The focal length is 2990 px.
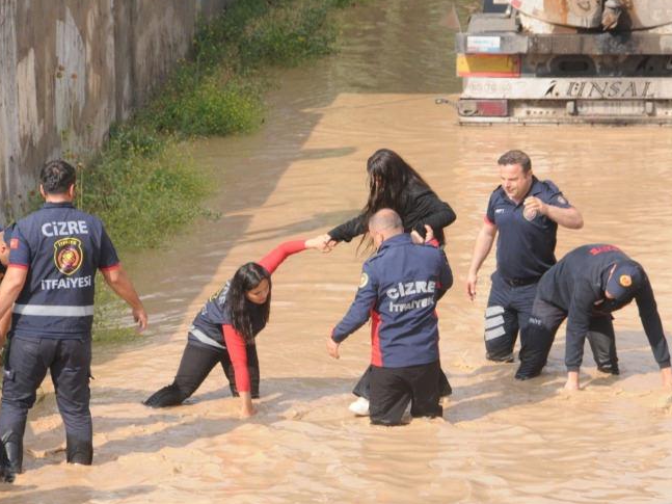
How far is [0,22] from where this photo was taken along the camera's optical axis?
2223 cm

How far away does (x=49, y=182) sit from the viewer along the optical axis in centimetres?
1520

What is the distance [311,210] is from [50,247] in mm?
12021

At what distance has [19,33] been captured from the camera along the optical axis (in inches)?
920

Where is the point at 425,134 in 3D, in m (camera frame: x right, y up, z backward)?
(0.98, 1.28, -32.75)

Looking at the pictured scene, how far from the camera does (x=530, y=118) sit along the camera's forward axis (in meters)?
32.3

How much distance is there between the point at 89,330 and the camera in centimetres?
1548

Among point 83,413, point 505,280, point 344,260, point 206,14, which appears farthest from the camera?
point 206,14

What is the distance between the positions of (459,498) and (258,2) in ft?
102

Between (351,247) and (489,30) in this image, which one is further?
(489,30)

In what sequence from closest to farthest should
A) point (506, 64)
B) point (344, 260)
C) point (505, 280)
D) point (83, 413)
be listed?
point (83, 413)
point (505, 280)
point (344, 260)
point (506, 64)

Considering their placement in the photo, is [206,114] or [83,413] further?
[206,114]

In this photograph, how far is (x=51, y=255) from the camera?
49.4ft

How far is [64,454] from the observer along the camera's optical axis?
16.0 m

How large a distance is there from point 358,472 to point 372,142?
16.8 meters

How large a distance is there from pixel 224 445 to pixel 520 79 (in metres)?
16.0

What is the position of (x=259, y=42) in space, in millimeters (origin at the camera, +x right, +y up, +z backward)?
(-1026, 2801, -39974)

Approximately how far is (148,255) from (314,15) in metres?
19.0

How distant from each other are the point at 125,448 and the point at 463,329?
5.13 m

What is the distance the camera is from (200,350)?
17.5 m

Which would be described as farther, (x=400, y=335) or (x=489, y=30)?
(x=489, y=30)

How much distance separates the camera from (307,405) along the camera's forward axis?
58.4 ft

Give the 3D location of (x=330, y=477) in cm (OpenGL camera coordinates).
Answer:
(-3, -116, -1541)
